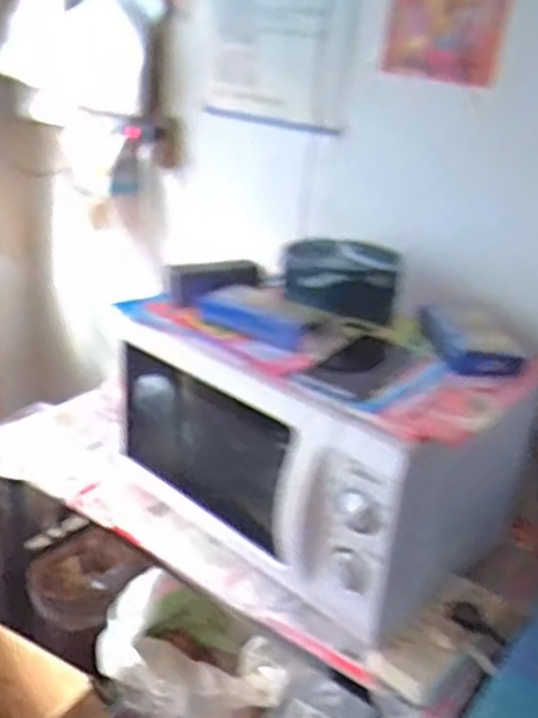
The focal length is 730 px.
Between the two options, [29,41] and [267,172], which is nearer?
[267,172]

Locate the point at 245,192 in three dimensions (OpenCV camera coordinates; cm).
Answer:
(-4.2, -30.1, 131.1)

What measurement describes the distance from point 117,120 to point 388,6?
569mm

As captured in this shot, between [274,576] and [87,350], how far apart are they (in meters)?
0.921

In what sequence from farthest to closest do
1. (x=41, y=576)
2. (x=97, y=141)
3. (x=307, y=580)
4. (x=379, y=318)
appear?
(x=41, y=576) → (x=97, y=141) → (x=379, y=318) → (x=307, y=580)

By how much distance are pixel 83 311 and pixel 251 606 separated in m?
0.921

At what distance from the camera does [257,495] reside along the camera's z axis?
0.883m

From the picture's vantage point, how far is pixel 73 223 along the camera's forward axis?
60.57 inches

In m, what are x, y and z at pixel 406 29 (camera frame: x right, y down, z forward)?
(0.213, -0.511, 1.118)

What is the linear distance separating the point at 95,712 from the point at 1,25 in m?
1.394

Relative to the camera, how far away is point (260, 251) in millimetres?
1340

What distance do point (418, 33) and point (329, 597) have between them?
829 mm

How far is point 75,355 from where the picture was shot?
5.597 ft

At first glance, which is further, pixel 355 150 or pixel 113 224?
pixel 113 224

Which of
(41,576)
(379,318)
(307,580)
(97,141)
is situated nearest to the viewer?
(307,580)

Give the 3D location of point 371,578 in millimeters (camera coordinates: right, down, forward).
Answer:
(108, 230, 766)

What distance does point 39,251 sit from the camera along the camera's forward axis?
1702 mm

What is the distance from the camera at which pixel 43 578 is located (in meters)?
1.734

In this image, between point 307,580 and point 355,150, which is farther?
point 355,150

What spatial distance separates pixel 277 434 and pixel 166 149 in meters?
0.746

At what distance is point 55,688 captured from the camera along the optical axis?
3.981 feet

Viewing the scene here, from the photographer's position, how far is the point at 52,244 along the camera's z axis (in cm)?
162.5

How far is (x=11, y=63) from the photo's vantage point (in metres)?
1.499
